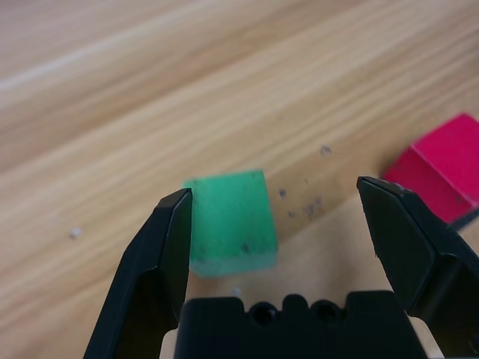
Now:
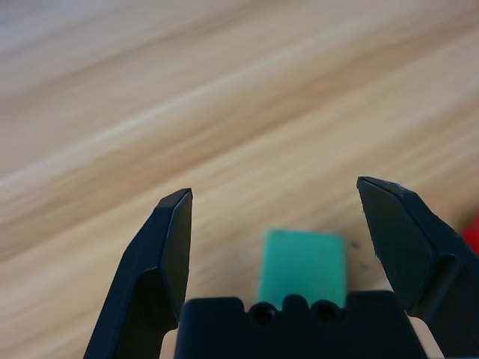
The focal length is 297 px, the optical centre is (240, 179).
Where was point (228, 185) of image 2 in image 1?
[152, 136]
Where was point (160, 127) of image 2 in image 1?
[76, 75]
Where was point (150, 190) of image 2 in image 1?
[63, 144]
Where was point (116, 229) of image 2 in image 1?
[22, 189]
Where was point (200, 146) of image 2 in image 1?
[123, 95]
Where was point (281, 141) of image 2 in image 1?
[210, 90]
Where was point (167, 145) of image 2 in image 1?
[84, 95]
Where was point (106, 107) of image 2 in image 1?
[9, 51]
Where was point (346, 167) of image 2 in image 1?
[276, 116]
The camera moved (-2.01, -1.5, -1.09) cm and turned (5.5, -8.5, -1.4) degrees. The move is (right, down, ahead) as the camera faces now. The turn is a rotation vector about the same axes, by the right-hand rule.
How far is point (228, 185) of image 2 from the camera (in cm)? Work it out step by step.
Match in image 1: (152, 136)
Lens distortion: small
Without the rotation = (152, 136) rotated by (-5.5, 8.5, 1.4) degrees = (200, 164)
Disparity in x = 200 - 228 = -28 px
Pixels from centre = 200 - 240 = -40 px
Depth = (focal length * move right - pixels from centre * move ahead) / disparity = (297 * (-2.01) - (-40) * (-1.09)) / (-28) = (-596.97 - 43.6) / (-28) = -640.57 / (-28) = 22.9 cm
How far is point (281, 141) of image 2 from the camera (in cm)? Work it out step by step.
Match in image 1: (210, 90)
Lens distortion: small
Without the rotation = (210, 90) rotated by (-5.5, 8.5, 1.4) degrees = (256, 120)
Disparity in x = 256 - 281 = -25 px
Pixels from centre = 256 - 240 = 16 px
Depth = (focal length * move right - pixels from centre * move ahead) / disparity = (297 * (-2.01) - 16 * (-1.09)) / (-25) = (-596.97 - (-17.44)) / (-25) = -579.53 / (-25) = 23.2 cm
